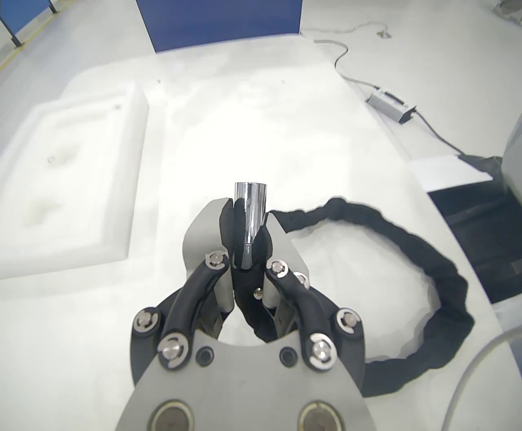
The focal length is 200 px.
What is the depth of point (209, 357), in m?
0.061
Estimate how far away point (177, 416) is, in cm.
4.7
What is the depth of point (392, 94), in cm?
119.5
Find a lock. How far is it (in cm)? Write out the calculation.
Position in the image: (249, 212)
Edges: (246, 269), (251, 182)
Size in the image = √((251 - 246)² + (269 - 182)²) = 87 px
True size ≈ 5.3 cm
Distance from the camera = focal length × true size / size in the image = 200 × 5.3 / 87 = 12.2 cm
